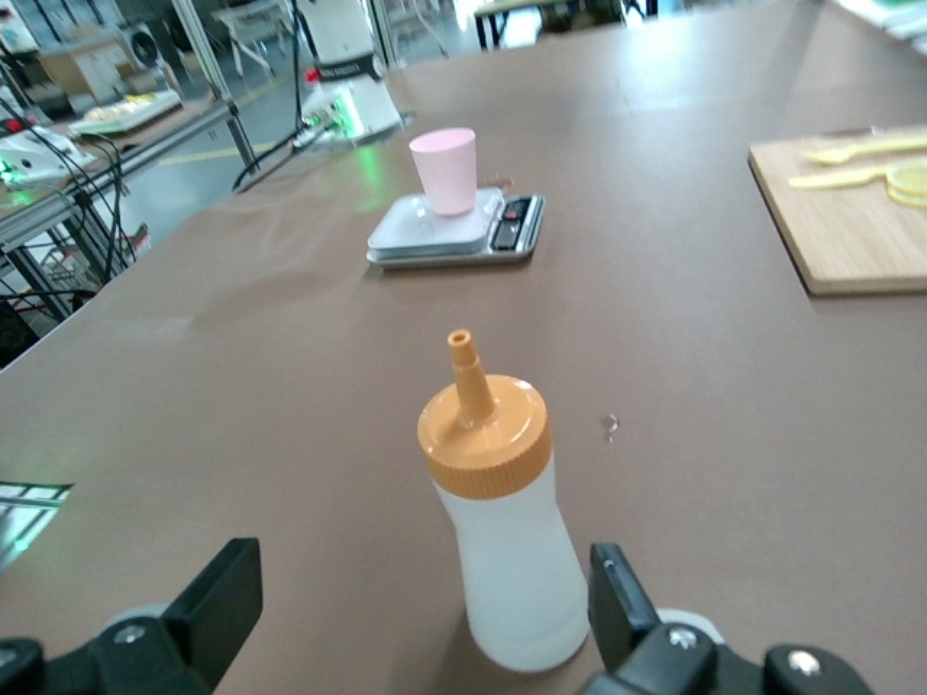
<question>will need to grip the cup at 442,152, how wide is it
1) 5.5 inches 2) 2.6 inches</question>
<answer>2) 2.6 inches</answer>
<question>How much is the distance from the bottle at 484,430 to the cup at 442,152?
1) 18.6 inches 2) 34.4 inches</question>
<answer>1) 18.6 inches</answer>
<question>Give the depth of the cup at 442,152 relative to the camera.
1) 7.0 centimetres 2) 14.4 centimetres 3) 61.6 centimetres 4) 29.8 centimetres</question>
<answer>3) 61.6 centimetres</answer>
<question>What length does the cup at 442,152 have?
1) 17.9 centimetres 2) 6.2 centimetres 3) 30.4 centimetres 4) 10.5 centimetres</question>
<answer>4) 10.5 centimetres</answer>
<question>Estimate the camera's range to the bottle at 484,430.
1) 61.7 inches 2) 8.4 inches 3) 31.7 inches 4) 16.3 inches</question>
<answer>2) 8.4 inches</answer>
